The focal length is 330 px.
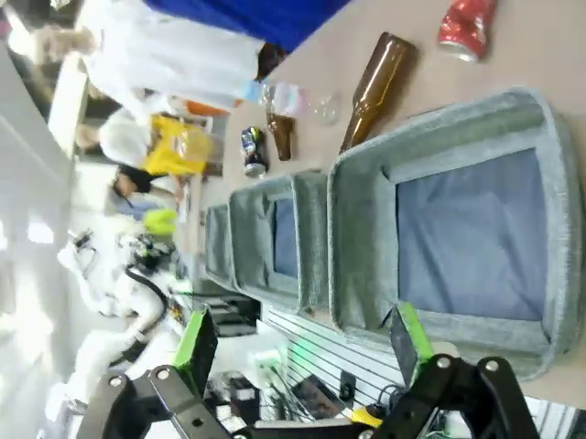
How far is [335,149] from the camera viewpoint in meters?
0.56

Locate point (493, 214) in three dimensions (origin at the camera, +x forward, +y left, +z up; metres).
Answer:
(0.292, -0.201, 0.011)

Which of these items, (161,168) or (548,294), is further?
(161,168)

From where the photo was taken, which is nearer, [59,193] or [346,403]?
[346,403]

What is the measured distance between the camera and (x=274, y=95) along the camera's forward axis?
0.51 metres

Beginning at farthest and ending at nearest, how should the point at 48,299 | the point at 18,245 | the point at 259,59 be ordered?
the point at 48,299, the point at 18,245, the point at 259,59

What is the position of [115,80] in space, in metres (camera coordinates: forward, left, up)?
(1.093, 0.706, 0.579)

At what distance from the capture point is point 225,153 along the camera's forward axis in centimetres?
118.1

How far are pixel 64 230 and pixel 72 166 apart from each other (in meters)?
1.24

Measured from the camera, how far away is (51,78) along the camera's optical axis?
3.85 metres

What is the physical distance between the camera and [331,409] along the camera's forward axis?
0.62 m

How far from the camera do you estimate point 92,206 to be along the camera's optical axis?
5271 millimetres

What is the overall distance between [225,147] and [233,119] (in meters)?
0.12

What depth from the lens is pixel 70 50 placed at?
0.93 metres

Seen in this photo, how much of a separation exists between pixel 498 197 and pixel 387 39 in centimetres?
24.5

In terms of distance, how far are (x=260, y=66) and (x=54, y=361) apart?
4.65 metres

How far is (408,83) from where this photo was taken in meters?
0.41
